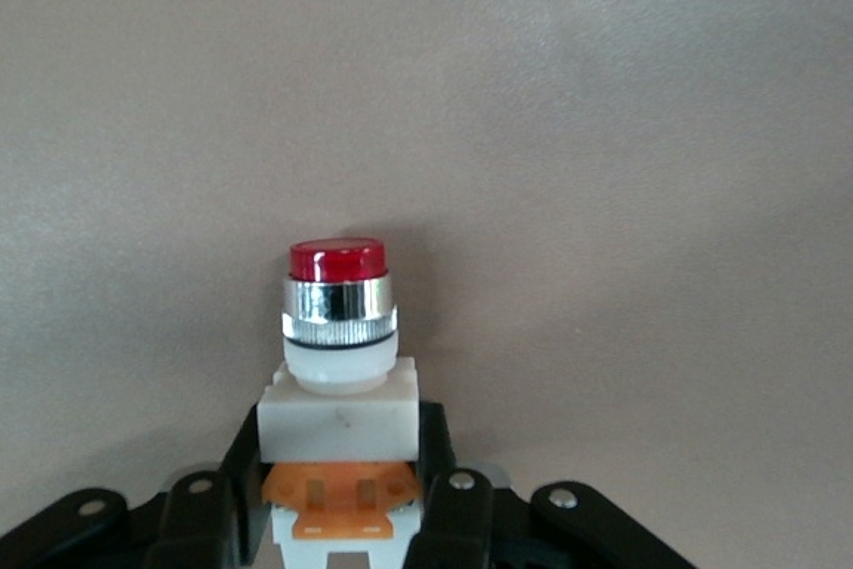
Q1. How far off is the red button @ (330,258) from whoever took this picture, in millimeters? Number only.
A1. 135

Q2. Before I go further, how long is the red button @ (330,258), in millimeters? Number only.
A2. 23

